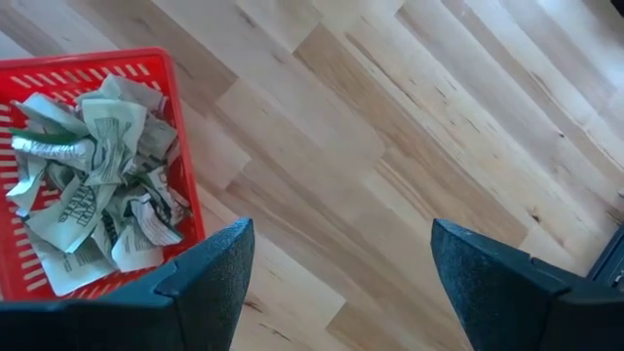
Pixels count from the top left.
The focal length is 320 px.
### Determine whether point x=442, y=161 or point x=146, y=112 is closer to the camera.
point x=146, y=112

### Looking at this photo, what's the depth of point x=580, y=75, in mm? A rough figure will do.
330

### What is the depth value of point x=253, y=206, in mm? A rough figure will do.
265

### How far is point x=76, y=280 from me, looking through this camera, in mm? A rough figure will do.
199

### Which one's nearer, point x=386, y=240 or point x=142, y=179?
point x=142, y=179

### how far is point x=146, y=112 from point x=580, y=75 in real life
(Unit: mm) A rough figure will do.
411

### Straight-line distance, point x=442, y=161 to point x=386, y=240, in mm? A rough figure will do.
91

